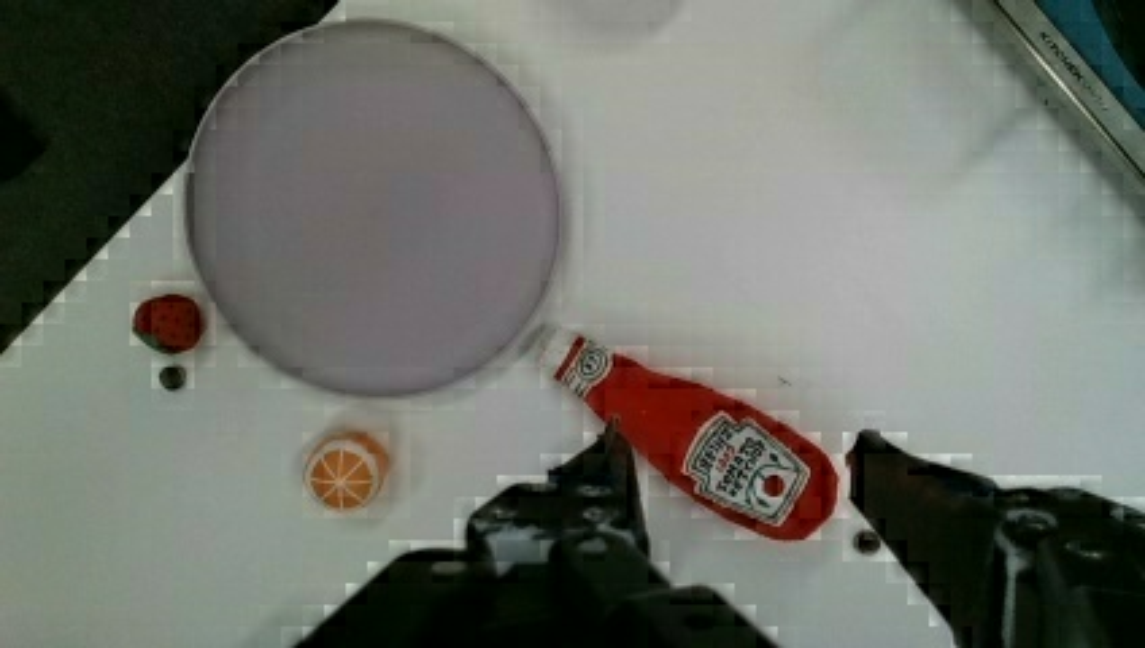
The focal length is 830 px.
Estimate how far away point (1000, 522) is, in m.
0.124
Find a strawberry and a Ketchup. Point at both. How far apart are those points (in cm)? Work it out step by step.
Strawberry: at (168, 322), depth ≈ 54.4 cm
Ketchup: at (695, 438), depth ≈ 51.4 cm
Difference across the image ≈ 34.6 cm
Depth difference = 54.4 - 51.4 = 3.0 cm
Distance = √(difference across the image² + depth difference²) = √(34.6² + 3.0²) = 34.7 cm
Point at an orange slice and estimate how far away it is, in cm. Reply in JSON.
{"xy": [344, 471], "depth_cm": 53.5}
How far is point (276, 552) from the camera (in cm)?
55.1
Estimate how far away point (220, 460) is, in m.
0.549
